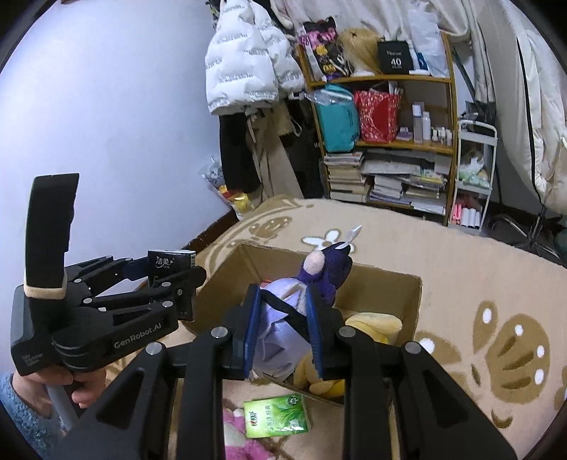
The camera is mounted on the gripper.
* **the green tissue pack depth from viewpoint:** 7.3 in
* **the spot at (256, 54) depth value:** 25.6 in
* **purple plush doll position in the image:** (293, 304)
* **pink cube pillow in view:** no
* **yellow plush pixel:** (372, 325)
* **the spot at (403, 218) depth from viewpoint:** 17.5 in
